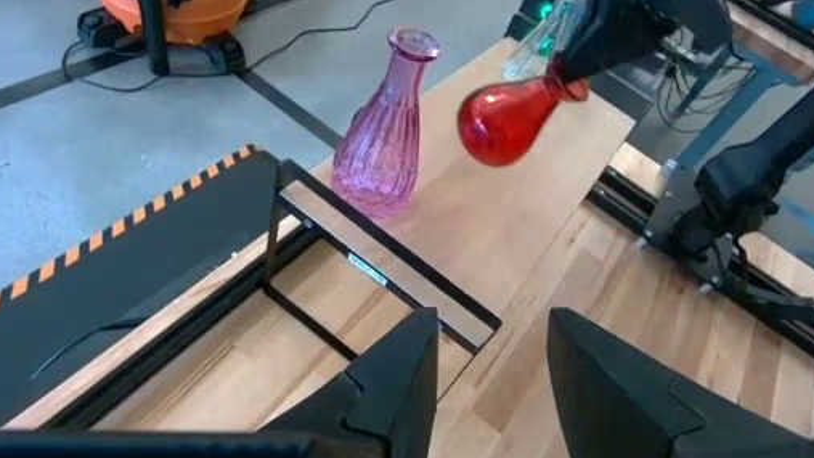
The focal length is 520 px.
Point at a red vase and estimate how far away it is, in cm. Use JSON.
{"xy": [504, 113], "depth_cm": 40.4}
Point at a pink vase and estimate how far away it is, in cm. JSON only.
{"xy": [376, 153], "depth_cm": 39.2}
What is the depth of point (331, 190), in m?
0.39
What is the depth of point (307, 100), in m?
1.96
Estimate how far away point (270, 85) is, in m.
1.94
